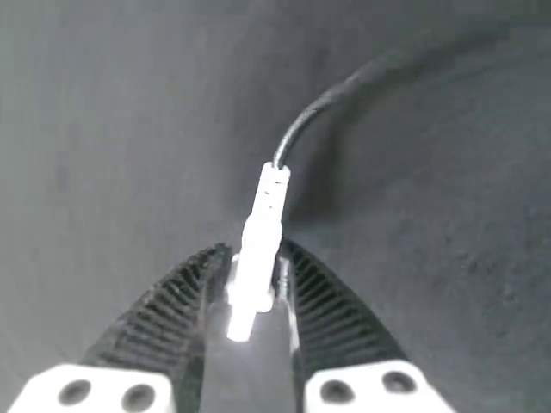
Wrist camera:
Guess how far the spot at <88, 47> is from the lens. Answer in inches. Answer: 4.9 inches.
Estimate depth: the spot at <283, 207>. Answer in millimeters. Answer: 131 millimeters.
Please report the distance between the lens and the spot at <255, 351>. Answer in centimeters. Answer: 15.8 centimeters.
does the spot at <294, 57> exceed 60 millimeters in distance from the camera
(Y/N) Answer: Y.
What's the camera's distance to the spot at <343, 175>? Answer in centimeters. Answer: 12.1 centimeters.
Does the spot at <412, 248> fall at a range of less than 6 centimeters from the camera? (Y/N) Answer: N.
